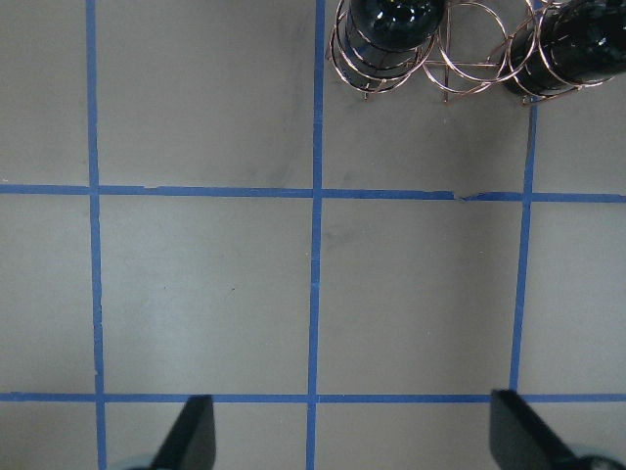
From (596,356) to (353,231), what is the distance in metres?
0.326

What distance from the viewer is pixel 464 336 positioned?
0.525 metres

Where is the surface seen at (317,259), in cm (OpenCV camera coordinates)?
(-0.1, 3.1, 51.0)

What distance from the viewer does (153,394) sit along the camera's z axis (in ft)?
1.713

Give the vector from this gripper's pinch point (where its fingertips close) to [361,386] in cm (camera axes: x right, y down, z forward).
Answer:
(3.9, 12.0, 36.8)

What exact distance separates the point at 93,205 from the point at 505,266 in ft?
1.529

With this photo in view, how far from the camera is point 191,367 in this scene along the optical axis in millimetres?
520

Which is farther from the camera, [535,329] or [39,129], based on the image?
[535,329]

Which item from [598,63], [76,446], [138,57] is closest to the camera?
[598,63]

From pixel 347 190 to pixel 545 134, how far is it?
0.748 ft

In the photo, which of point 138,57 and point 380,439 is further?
point 380,439

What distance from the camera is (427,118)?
1.626 ft

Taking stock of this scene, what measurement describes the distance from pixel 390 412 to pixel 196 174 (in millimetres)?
354

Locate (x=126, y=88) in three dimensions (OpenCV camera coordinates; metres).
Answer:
(-0.205, -0.153, 0.482)

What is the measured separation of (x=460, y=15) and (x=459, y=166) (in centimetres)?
16.1

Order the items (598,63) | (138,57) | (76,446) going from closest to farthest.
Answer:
(598,63), (138,57), (76,446)

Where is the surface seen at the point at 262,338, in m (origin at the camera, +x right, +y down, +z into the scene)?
(-0.064, 0.122, 0.518)

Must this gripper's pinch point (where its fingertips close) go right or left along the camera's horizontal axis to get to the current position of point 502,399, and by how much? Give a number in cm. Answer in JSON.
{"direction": "right", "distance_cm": 4.5}

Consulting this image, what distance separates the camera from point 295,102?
489 millimetres

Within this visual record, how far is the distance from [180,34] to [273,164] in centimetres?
16.7

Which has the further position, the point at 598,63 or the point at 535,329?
the point at 535,329

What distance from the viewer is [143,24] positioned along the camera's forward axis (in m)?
0.475

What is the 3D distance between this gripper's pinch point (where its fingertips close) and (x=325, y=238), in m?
0.351

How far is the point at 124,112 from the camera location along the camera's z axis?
0.485 meters

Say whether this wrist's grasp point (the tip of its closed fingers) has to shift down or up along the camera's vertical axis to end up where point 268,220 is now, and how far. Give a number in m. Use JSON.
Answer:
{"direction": "up", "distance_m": 0.073}

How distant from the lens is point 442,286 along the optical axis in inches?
20.37

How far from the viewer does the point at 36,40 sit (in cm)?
47.4
